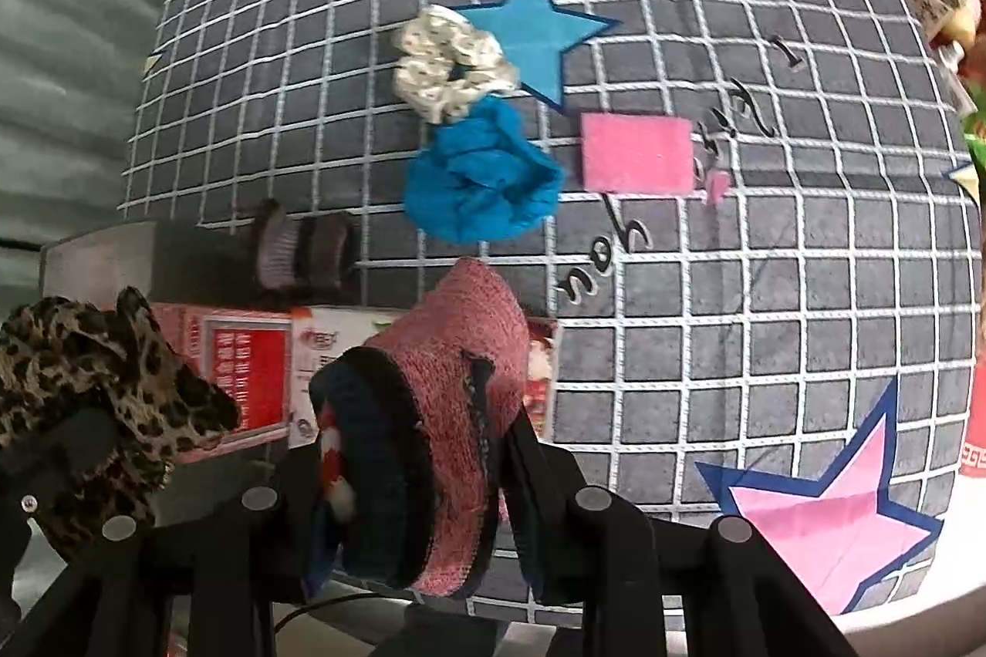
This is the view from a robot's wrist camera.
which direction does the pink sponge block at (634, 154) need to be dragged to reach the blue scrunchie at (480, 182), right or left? left
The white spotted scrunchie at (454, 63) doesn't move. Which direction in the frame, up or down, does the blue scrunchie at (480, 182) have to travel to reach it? up
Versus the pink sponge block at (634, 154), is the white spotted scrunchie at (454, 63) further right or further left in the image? left
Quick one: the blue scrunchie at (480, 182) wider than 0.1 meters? No.
